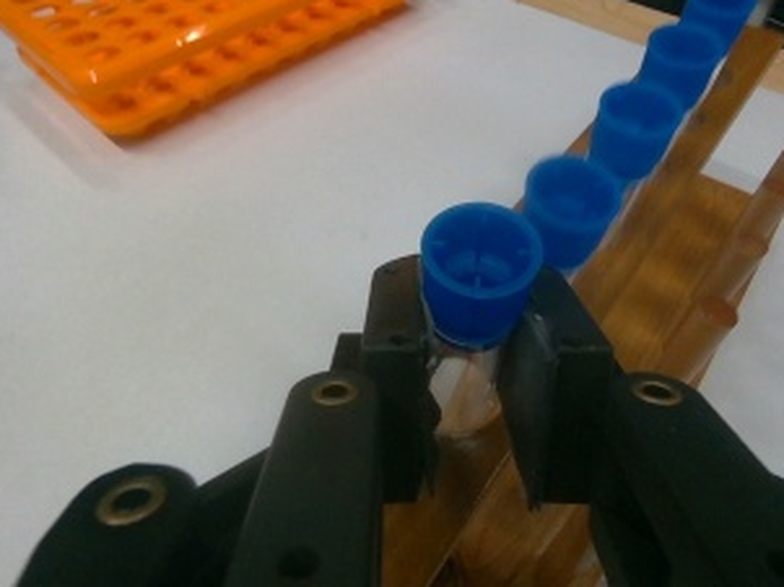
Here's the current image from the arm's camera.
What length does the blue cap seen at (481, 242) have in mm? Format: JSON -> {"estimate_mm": 21}
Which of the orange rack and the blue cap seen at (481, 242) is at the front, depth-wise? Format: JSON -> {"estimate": "blue cap"}
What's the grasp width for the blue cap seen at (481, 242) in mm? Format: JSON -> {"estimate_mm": 15}
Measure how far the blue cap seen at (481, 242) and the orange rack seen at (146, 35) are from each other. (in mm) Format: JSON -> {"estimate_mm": 290}
